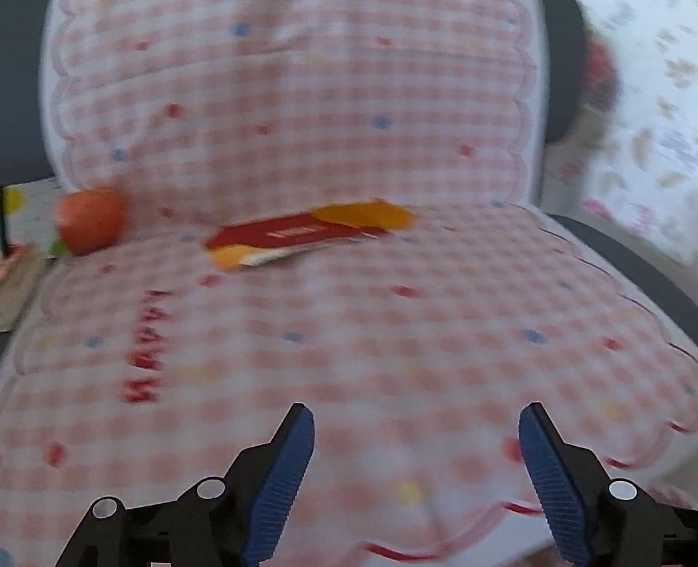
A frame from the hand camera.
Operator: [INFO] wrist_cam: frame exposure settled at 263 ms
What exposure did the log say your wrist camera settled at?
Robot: The log says the exposure settled at 263 ms.
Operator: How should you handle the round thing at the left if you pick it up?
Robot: Grip it gently so it doesn't bruise or roll.
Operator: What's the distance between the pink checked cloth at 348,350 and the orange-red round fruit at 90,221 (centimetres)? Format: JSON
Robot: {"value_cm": 29.9}
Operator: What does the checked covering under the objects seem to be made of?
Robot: It seems to be made of fabric.
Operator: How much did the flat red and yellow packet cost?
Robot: Can't tell from a photo.
